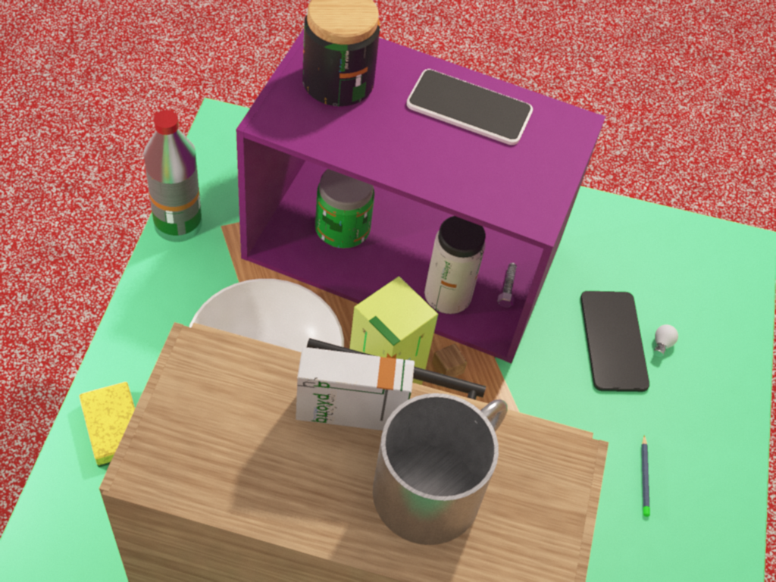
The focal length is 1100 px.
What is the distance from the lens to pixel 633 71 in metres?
2.78

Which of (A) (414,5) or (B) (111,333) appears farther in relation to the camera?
(A) (414,5)

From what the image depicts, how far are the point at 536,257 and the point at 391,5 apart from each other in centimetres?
148.4

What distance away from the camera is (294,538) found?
0.86 metres

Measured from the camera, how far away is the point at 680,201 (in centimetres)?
255.3

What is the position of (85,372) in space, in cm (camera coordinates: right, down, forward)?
(-38.2, 10.3, 139.1)

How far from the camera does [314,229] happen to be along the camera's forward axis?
153.4cm

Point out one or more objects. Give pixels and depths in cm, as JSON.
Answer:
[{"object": "phone", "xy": [614, 342], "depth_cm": 147.5}, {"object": "jar", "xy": [343, 209], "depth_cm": 144.8}]

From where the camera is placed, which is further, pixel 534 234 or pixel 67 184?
pixel 67 184

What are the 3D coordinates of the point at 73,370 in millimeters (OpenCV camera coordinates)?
(-618, 156, 2171)

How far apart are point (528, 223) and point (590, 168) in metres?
1.39

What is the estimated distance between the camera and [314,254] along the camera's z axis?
151.1 cm

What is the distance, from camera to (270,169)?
1454mm

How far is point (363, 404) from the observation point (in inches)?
34.84

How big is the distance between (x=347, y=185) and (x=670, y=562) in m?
0.62

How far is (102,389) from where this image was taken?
1.35 meters

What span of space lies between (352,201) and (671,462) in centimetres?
52.5

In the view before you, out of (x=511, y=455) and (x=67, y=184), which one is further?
(x=67, y=184)
